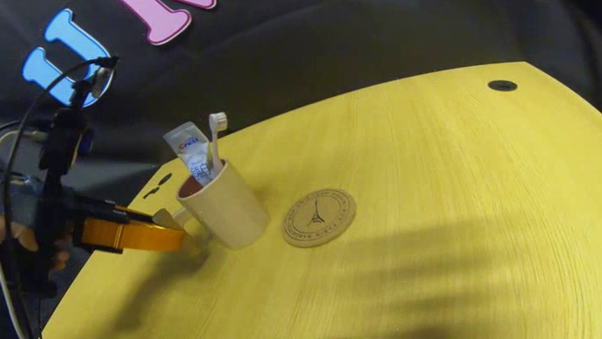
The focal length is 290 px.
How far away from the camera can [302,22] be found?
47.7 centimetres

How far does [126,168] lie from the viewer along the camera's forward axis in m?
0.811

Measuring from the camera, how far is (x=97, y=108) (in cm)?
63.5

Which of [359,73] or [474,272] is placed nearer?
[474,272]

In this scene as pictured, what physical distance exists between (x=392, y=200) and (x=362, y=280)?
0.339 feet

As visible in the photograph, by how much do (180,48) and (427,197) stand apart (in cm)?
55.5

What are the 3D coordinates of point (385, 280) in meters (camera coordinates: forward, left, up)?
(0.207, -0.072, -0.096)

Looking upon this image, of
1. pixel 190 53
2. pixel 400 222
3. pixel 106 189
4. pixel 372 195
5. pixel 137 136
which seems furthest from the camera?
pixel 106 189

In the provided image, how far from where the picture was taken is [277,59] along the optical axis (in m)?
0.543

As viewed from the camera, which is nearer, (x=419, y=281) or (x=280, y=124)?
(x=419, y=281)

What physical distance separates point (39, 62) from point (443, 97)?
3.100 feet

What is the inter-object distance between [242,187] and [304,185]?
3.50 inches

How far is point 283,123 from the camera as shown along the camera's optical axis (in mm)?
601

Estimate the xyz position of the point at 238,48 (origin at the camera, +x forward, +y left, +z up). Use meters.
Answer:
(0.528, 0.110, 0.287)

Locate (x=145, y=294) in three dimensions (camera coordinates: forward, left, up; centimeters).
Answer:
(32.8, 22.3, -20.0)

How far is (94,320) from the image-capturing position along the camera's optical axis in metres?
0.331

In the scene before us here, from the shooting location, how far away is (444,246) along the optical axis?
20.8cm

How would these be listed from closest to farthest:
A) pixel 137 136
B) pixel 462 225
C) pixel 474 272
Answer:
1. pixel 474 272
2. pixel 462 225
3. pixel 137 136

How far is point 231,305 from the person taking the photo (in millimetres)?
252

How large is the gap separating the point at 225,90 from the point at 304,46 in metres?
0.212

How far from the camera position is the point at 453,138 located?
1.045 ft

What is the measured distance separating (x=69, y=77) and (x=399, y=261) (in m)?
0.848

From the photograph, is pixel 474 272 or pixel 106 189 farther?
pixel 106 189
